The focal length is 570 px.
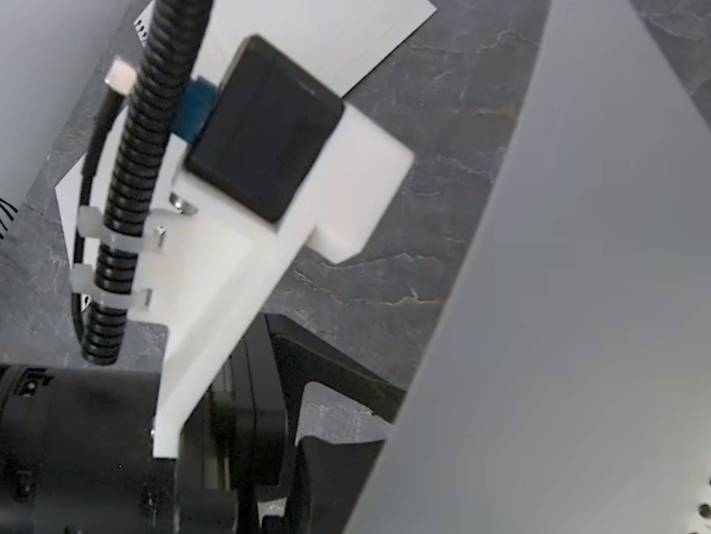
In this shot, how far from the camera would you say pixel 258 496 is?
0.137m

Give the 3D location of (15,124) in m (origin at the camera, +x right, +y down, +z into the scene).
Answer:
(-0.346, -0.134, 0.551)

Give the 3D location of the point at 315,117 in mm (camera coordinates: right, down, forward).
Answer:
(-10, -30, 127)

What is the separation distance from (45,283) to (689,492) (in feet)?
1.476

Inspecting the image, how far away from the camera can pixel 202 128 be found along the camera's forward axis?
0.123 metres

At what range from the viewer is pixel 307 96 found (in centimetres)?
12.5

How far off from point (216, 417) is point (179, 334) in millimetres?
22

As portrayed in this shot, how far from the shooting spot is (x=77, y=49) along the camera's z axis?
1.880 ft

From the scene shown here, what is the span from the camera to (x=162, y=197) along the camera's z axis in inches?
5.22

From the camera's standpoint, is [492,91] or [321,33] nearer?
[492,91]

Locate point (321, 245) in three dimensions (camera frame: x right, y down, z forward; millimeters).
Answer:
(-9, -4, 136)

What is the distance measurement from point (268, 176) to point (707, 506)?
0.597ft

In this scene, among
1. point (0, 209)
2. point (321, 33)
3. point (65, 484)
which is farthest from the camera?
point (0, 209)

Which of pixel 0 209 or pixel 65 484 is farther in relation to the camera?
pixel 0 209

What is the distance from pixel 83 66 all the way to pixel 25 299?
0.824ft

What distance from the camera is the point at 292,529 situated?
0.129 m

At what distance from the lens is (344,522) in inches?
4.88

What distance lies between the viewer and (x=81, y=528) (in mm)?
128

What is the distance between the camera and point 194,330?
13.4 centimetres

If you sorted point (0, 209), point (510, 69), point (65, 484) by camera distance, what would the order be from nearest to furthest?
point (65, 484) < point (510, 69) < point (0, 209)

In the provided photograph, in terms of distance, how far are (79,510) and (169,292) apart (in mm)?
54

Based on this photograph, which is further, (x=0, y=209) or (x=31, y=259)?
(x=0, y=209)

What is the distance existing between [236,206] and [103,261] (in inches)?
1.46
